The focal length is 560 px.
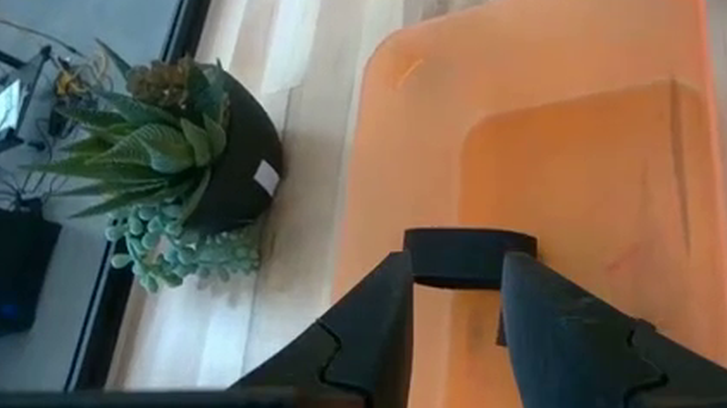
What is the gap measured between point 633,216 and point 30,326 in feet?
8.647

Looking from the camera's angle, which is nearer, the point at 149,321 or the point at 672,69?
the point at 672,69

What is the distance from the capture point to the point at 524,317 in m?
0.089

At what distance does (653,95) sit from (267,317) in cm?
22.5

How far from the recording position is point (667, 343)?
6.7cm

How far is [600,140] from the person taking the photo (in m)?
0.223

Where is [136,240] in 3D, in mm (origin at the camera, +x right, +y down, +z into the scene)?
(-122, 19, 314)

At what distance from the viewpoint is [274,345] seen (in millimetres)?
306

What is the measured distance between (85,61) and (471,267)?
312.0 centimetres

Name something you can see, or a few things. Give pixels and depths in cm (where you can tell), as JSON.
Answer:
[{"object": "potted plant", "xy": [171, 167], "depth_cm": 27.0}, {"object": "short black rubber band", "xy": [467, 253]}, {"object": "tray", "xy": [576, 174], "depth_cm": 22.6}]

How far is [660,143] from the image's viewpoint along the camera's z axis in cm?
20.8

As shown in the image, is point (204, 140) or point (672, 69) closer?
point (672, 69)

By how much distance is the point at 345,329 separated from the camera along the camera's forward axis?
7.4 cm

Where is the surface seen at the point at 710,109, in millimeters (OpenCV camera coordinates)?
(128, -35, 195)

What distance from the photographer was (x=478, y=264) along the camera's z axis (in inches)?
8.29

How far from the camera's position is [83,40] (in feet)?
9.837

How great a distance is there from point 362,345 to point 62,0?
395.5 centimetres

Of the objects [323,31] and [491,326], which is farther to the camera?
[323,31]
